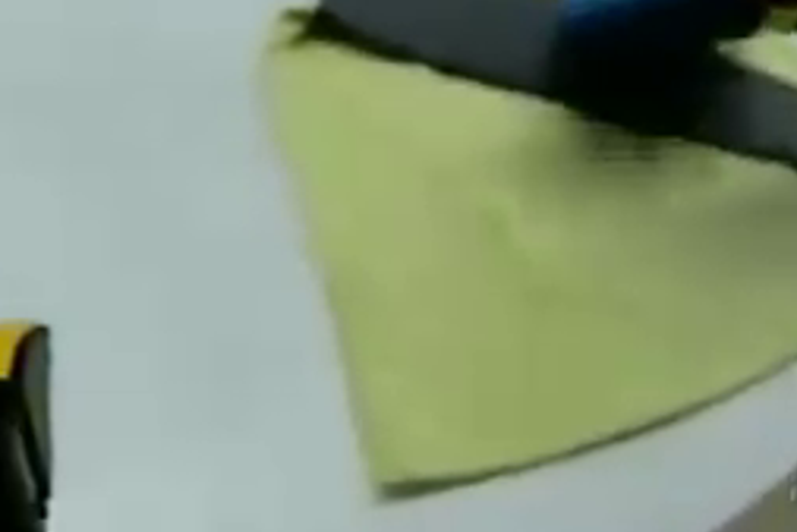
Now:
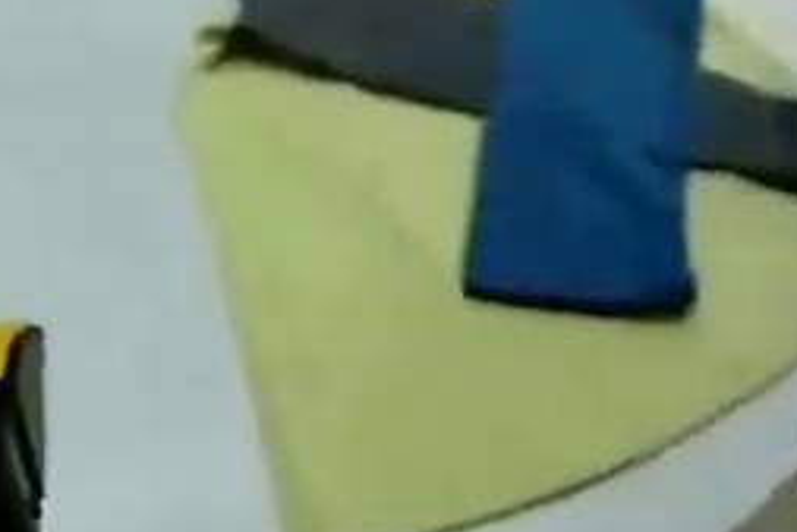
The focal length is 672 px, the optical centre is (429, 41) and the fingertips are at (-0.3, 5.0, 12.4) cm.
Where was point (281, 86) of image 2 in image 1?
[360, 65]
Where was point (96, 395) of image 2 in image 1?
[174, 351]
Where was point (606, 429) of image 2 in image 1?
[666, 381]
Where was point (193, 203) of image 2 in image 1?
[276, 170]
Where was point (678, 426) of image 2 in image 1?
[736, 378]
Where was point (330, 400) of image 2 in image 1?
[409, 348]
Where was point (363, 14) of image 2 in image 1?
[434, 5]
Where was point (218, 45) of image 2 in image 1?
[300, 26]
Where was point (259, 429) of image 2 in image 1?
[344, 371]
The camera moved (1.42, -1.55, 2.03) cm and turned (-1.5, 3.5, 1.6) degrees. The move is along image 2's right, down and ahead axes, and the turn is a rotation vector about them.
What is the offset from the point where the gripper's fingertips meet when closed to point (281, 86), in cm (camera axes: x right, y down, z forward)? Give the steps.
Match in image 1: (360, 65)
Lens distortion: small
With the camera's turn undone = (360, 65) rotated by (1.5, -3.5, -1.6) degrees = (319, 50)
Parallax in x = 319 - 281 = 38 px
Pixels from centre = 319 - 429 = -110 px
Depth = (focal length * move right - pixels from centre * move ahead) / parallax = (672 * 1.42 - (-110) * 2.03) / 38 = (954.24 - (-223.3)) / 38 = 1177.54 / 38 = 31.0 cm
Right of the camera: about -7.0 cm
Down from the camera: about 2.1 cm
From the fingertips = (right, down, depth) - fingertips = (-7.0, 2.1, 31.0) - (-0.3, 5.0, 12.4) = (-6.7, -2.9, 18.6) cm
Between the fingers? no
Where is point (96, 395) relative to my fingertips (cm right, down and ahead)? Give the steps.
Match in image 1: (174, 351)
Lens distortion: too large to triangulate
Depth: about 16.8 cm
Right of the camera: about -10.3 cm
Down from the camera: about 11.0 cm
From the fingertips = (right, down, depth) - fingertips = (-10.3, 11.0, 16.8) - (-0.3, 5.0, 12.4) = (-10.0, 6.0, 4.4) cm
Between the fingers? no
